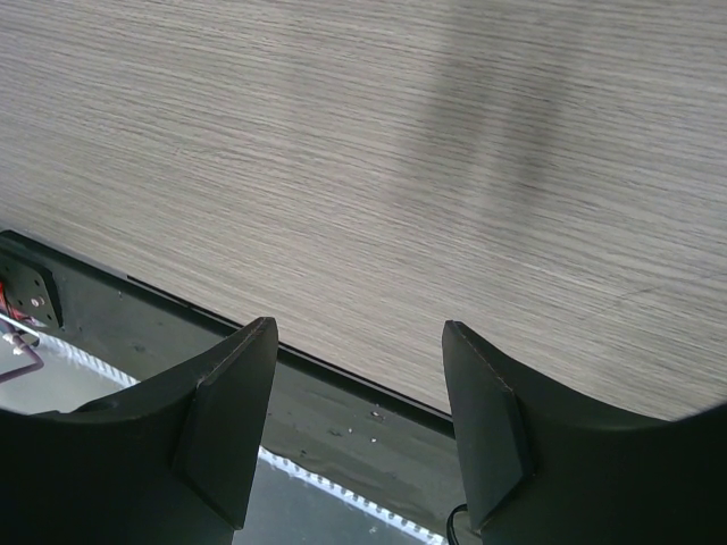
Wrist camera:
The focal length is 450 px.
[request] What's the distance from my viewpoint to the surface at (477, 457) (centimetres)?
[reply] 10 centimetres.
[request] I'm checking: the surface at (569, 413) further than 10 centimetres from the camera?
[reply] No.
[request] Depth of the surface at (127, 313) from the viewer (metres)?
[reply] 0.37 metres.
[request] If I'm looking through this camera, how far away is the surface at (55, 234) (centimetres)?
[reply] 36 centimetres.
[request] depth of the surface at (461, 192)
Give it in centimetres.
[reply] 20 centimetres.
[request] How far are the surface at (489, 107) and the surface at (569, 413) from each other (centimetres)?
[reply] 14 centimetres.
